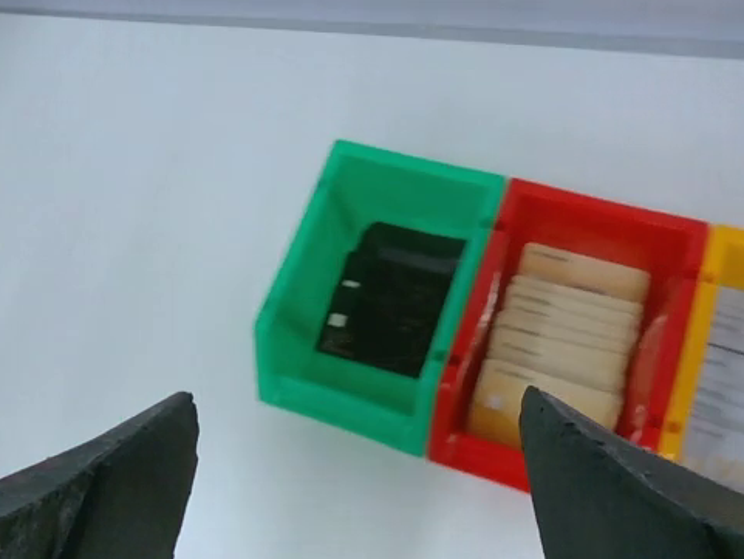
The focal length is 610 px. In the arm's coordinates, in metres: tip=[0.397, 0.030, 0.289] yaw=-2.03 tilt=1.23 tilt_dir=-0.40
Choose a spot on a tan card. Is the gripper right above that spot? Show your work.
Tan card: at (573, 270)
Going straight down, the gripper lands at: (433, 495)
Offset right in the picture ≈ 0.103 m
Offset up in the picture ≈ 0.147 m
Picture right, in the arm's axes = (cos(yaw), sin(yaw)) = (cos(-2.03), sin(-2.03)) = (-0.443, -0.896)
Picture up, in the arm's axes = (-sin(yaw), cos(yaw)) = (0.896, -0.443)
Move = offset right × picture right + offset up × picture up = 0.103 × (-0.443, -0.896) + 0.147 × (0.896, -0.443) = (0.086, -0.157) m
Target = tip + move = (0.397, 0.030) + (0.086, -0.157) = (0.483, -0.127) m
Length of the move = √(0.086² + (-0.157)²) = 0.179 m
Lined up (within 0.02 m)? 0.179 ≥ 0.02, so no
